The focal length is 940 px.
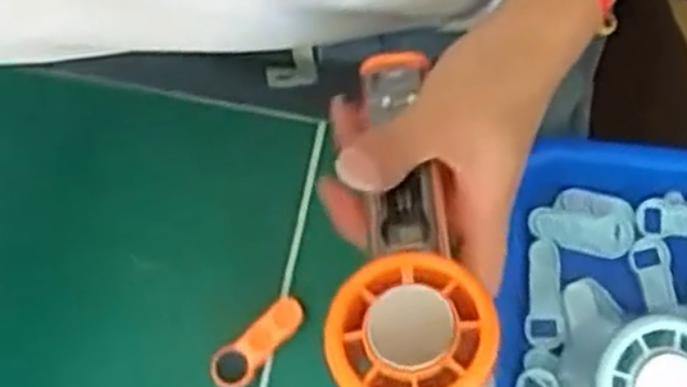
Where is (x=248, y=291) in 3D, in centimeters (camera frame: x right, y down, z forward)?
(-4.9, 5.1, 50.6)

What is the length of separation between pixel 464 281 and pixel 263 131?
0.223 metres

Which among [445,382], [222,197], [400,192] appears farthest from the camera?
[222,197]

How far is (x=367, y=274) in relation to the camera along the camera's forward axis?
33.3 cm

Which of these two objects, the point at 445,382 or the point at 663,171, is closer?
the point at 445,382

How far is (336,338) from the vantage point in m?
0.323

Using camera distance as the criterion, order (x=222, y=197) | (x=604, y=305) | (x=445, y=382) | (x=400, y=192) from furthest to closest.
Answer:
1. (x=222, y=197)
2. (x=604, y=305)
3. (x=400, y=192)
4. (x=445, y=382)

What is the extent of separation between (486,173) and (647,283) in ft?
0.439

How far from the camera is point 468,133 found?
1.175ft

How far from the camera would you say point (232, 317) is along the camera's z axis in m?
0.502

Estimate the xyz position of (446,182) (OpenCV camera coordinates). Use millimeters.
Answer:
(41, -4, 368)

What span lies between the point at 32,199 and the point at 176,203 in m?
0.074

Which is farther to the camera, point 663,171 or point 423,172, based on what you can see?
point 663,171

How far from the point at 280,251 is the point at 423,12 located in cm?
16.2

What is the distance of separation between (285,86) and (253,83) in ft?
0.066

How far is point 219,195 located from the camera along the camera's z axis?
51.2cm

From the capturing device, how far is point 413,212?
1.183 ft

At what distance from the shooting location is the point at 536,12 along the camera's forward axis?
0.369m

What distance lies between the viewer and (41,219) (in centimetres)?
50.9

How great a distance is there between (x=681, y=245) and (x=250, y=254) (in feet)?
0.730

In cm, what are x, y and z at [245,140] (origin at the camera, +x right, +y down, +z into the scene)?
(-5.3, -2.9, 52.0)

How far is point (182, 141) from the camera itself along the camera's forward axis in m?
0.512
